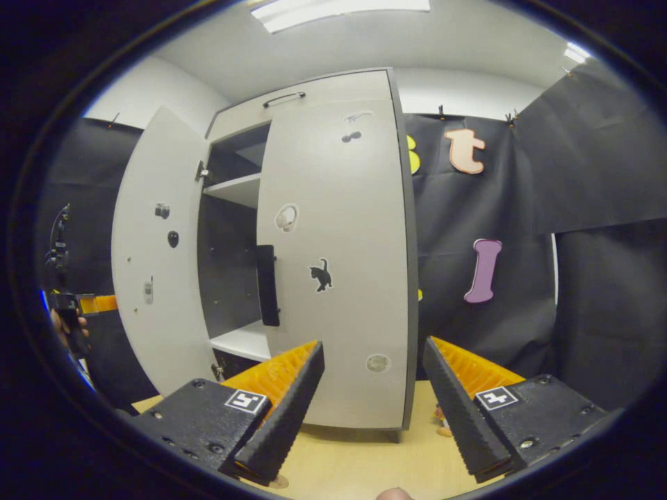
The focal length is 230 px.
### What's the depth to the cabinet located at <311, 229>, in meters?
0.387 m

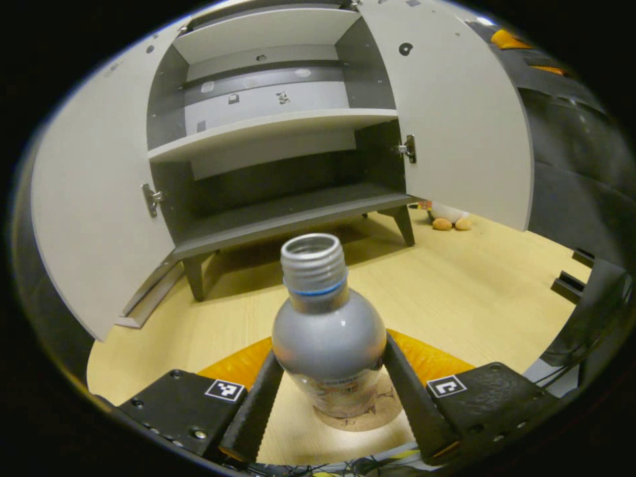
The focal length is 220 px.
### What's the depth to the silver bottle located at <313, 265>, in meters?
0.081 m

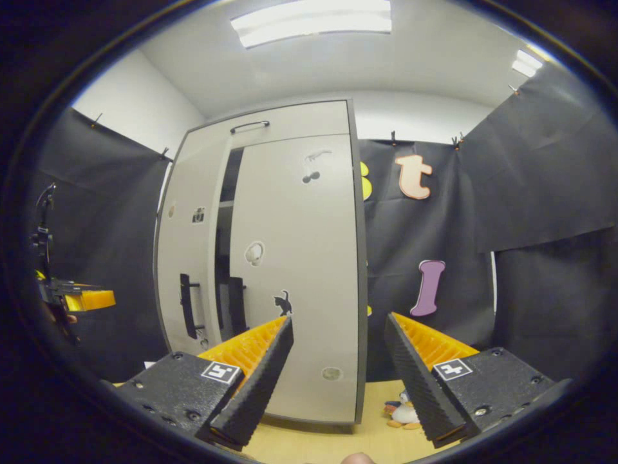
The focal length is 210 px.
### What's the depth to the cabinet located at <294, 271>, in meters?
0.370 m

